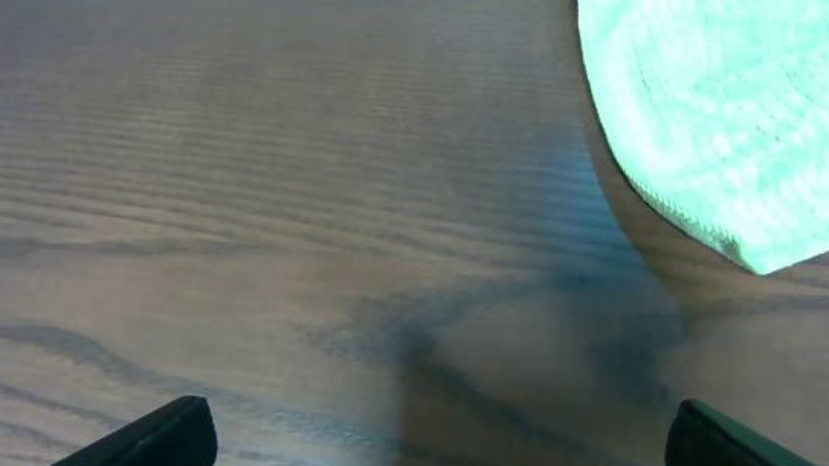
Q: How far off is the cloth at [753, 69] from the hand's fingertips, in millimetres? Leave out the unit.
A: 243
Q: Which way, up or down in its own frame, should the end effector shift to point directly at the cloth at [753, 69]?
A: up
